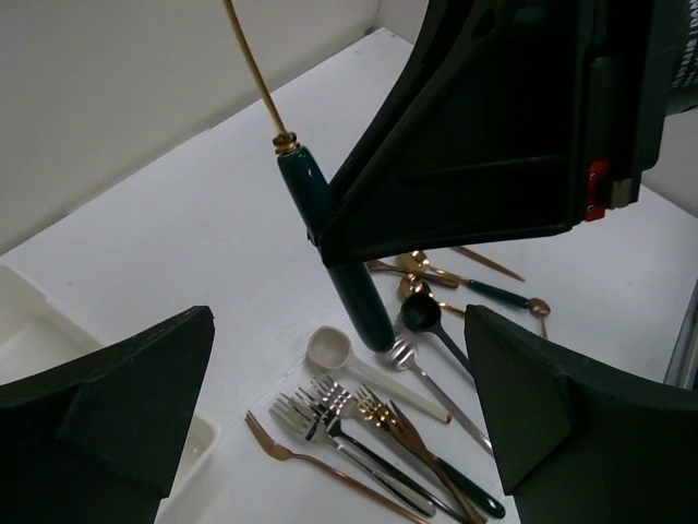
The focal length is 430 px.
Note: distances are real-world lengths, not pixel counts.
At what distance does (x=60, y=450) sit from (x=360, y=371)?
414 mm

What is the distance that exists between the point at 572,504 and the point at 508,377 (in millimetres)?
34

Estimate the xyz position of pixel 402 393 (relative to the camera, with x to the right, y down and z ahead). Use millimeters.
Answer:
(55, 137, 465)

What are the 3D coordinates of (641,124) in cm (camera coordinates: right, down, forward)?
(8.2, -4.0, 11.9)

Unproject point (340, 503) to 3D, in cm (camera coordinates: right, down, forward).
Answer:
(-1.1, 22.5, 40.5)

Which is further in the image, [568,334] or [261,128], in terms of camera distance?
[261,128]

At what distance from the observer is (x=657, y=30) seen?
0.108m

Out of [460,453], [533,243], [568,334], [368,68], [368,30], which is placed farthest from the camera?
[368,30]

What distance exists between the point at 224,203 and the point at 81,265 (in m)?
0.180

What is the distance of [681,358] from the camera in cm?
55.7

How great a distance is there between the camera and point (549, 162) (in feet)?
0.418

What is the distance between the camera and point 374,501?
41.1 cm

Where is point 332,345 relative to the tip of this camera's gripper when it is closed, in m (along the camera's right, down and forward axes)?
(-0.016, 0.070, 0.326)

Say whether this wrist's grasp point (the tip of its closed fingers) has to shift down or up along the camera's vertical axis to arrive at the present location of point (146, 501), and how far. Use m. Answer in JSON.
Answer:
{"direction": "down", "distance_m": 0.041}

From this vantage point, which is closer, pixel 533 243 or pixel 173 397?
pixel 173 397

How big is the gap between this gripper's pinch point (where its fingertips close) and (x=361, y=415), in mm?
328

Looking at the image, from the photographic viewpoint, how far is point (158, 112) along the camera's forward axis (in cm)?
53.6

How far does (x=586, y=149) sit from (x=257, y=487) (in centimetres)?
40.1

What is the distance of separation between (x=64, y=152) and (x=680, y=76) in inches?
21.18

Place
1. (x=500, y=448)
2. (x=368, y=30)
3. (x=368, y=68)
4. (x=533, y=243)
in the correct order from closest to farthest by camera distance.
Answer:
(x=500, y=448) → (x=533, y=243) → (x=368, y=68) → (x=368, y=30)

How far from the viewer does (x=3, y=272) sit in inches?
14.92

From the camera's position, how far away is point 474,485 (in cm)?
42.7

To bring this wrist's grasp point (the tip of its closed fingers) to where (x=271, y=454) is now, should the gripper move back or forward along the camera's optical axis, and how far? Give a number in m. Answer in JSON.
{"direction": "forward", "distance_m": 0.266}

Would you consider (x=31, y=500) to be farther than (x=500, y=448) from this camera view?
No

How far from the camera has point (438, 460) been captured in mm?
434

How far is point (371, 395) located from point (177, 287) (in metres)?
0.251

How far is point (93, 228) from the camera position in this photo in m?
0.508
